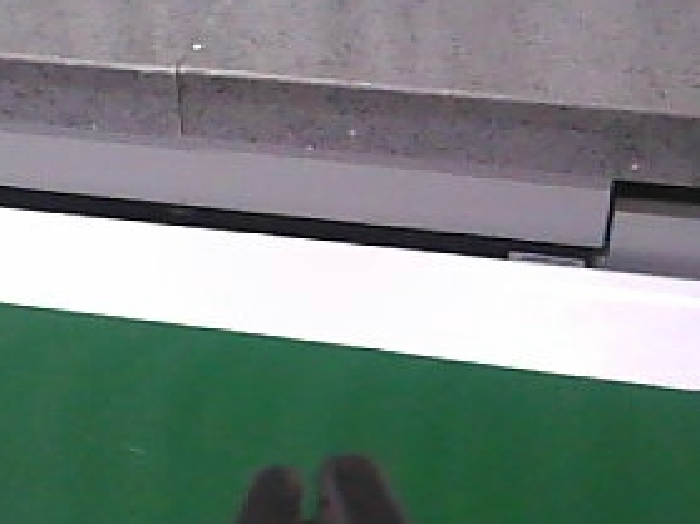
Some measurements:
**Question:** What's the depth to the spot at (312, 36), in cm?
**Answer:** About 65.1 centimetres

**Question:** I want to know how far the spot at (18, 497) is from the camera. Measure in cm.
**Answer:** About 40.2 centimetres

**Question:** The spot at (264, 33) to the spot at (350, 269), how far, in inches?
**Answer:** About 5.3 inches

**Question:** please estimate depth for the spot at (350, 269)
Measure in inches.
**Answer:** About 25.1 inches

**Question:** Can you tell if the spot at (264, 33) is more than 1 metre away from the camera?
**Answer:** No

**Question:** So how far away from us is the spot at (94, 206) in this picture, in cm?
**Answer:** About 68.5 centimetres

